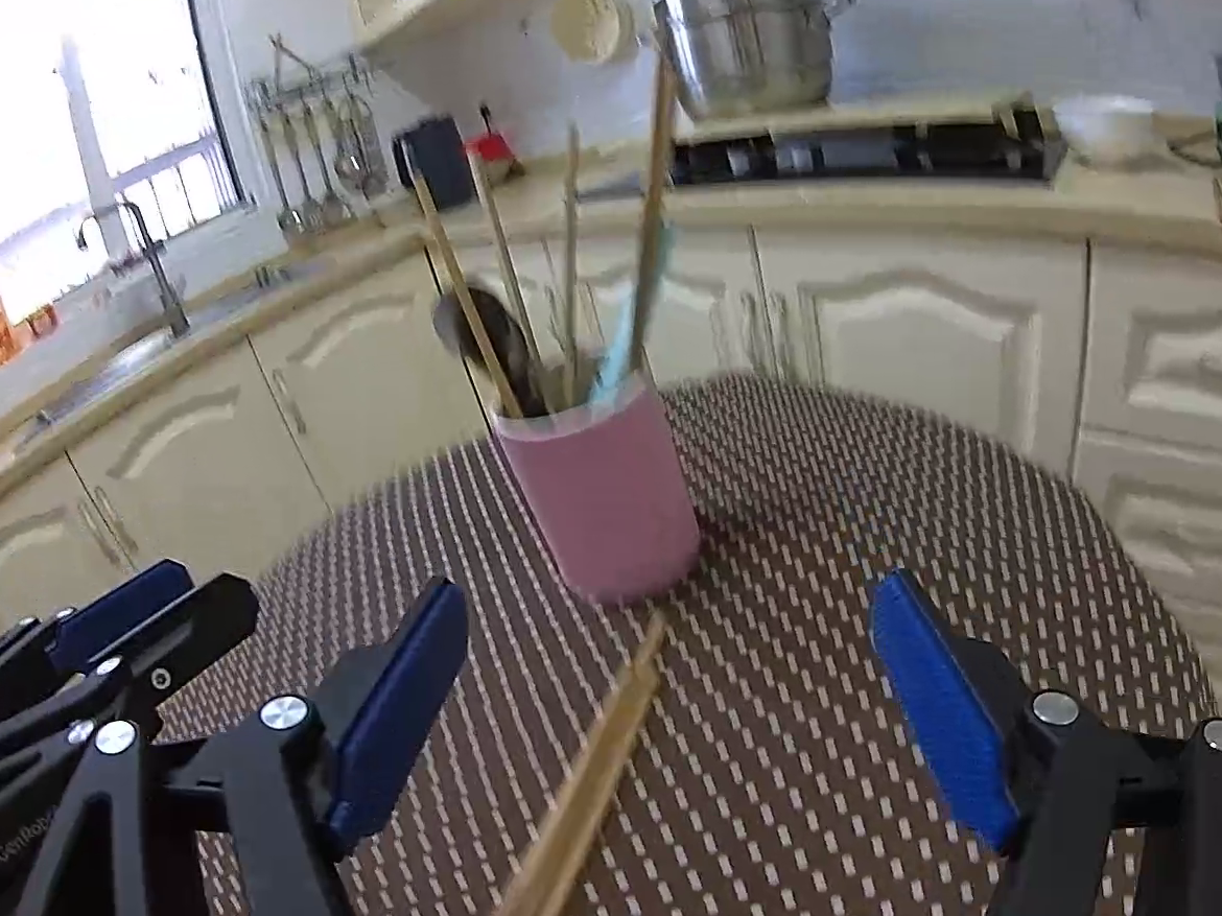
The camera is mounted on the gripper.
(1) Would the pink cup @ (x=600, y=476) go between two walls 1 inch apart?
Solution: no
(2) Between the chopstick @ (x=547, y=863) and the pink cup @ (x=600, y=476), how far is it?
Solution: roughly 6.7 inches
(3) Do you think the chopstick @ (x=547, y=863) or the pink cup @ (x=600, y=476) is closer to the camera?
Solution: the chopstick
